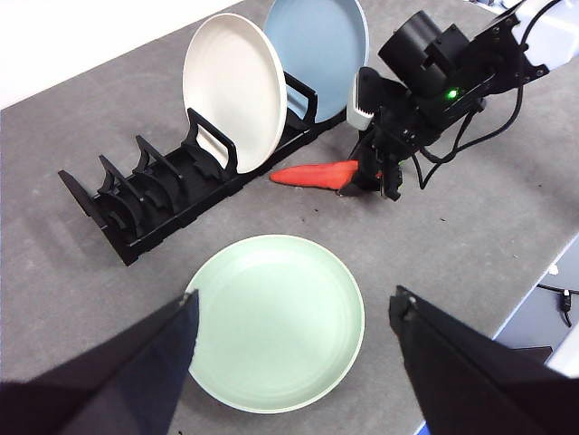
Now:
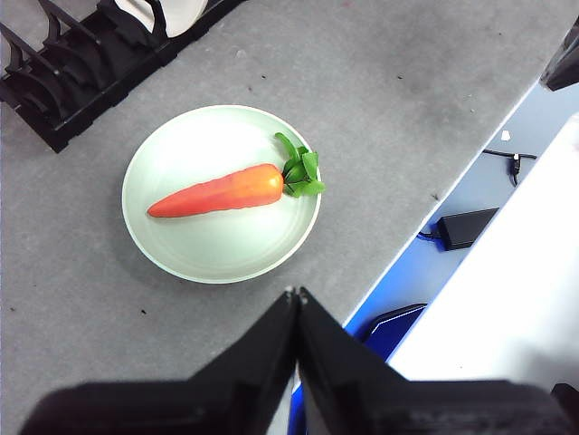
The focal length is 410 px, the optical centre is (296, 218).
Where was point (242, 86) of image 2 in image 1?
[297, 217]
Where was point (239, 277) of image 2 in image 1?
[278, 409]
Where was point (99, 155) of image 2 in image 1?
[162, 270]
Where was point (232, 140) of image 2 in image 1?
[283, 267]
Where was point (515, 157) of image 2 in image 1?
[565, 293]
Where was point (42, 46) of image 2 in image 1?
[130, 173]
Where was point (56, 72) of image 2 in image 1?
[141, 199]
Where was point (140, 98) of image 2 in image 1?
[206, 222]
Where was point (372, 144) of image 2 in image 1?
[415, 281]
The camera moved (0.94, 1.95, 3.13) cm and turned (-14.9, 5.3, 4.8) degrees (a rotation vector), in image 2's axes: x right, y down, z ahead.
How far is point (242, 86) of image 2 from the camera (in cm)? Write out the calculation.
Match in image 1: (297, 217)
Lens distortion: small
With the camera's turn undone = (297, 217) rotated by (14.9, -5.3, -4.8) degrees = (253, 109)
Parallax in y = 109 - 86 = 23 px
Pixels from centre = 109 - 218 = -109 px
Depth = (focal length × move down - pixels from centre × move ahead) / parallax = (410 × 1.95 - (-109) × 3.13) / 23 = (799.5 - (-341.17)) / 23 = 1140.67 / 23 = 49.6 cm
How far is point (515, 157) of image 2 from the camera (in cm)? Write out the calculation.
Match in image 1: (565, 293)
Lens distortion: small
With the camera's turn undone = (565, 293) rotated by (14.9, -5.3, -4.8) degrees = (513, 165)
Parallax in y = 165 - 157 = 8 px, too small to triangulate
Depth ≈ 133.5 cm
